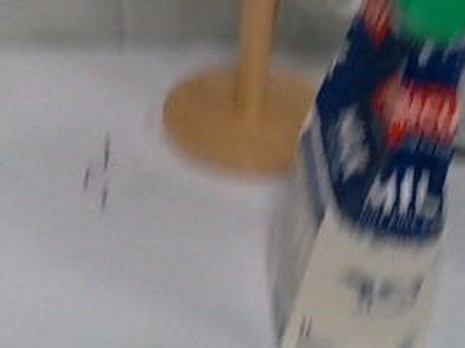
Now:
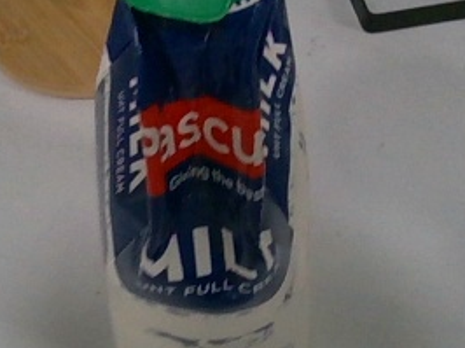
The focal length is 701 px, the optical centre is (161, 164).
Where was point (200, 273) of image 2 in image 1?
[403, 205]
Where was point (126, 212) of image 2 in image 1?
[347, 181]
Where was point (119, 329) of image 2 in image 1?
[310, 285]
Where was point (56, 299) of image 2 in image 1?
[226, 303]
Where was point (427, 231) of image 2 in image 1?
out of view
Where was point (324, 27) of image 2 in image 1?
hidden
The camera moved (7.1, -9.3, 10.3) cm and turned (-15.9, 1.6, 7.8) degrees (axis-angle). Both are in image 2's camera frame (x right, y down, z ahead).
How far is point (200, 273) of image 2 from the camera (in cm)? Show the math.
Same point in image 1: (403, 205)
Lens distortion: small
With the camera's turn undone = (403, 205) rotated by (15.9, -1.6, -7.8) degrees = (378, -24)
Parallax in y = -24 - 273 = -297 px
Pixels from centre = -24 - 164 = -188 px
Depth = (focal length * move down - pixels from centre * move ahead) / parallax = (701 * (-9.3) - (-188) * 10.3) / (-297) = (-6519.3 - (-1936.4)) / (-297) = -4582.9 / (-297) = 15.4 cm
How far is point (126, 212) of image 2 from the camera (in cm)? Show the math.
Same point in image 1: (347, 181)
Lens distortion: small
With the camera's turn undone = (347, 181) rotated by (15.9, -1.6, -7.8) degrees = (320, -42)
Parallax in y = -42 - 212 = -254 px
Pixels from centre = -42 - 164 = -206 px
Depth = (focal length * move down - pixels from centre * move ahead) / parallax = (701 * (-9.3) - (-206) * 10.3) / (-254) = (-6519.3 - (-2121.8)) / (-254) = -4397.5 / (-254) = 17.3 cm
